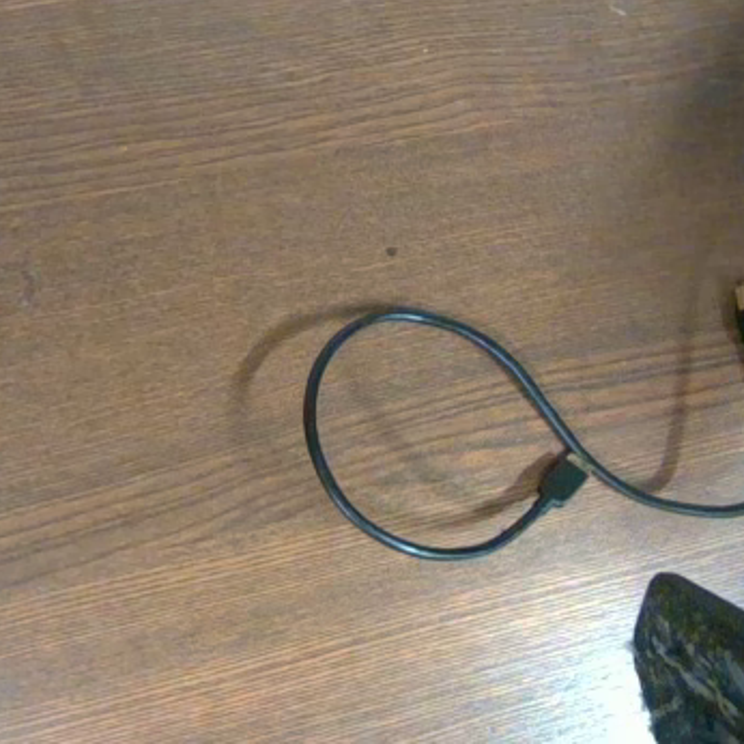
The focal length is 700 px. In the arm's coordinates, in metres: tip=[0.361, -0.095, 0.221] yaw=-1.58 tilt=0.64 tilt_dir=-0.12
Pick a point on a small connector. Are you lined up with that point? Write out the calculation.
Small connector: pixel (566, 474)
Going straight down, the gripper lands at: (271, 522)
Offset right in the image ≈ 0.140 m
Offset up in the image ≈ 0.023 m
Image right, in the arm's axes = (cos(yaw), sin(yaw)) = (cos(-1.58), sin(-1.58)) = (-0.009, -1.000)
Image up, in the arm's axes = (-sin(yaw), cos(yaw)) = (1.000, -0.009)
Move = offset right * image right + offset up * image up = 0.140 * (-0.009, -1.000) + 0.023 * (1.000, -0.009) = (0.022, -0.140) m
Goal = tip + move = (0.361, -0.095) + (0.022, -0.140) = (0.383, -0.235) m
Length of the move = sqrt(0.022^2 + (-0.140)^2) = 0.142 m
Lined up (within 0.02 m)? 0.142 >= 0.02, so no
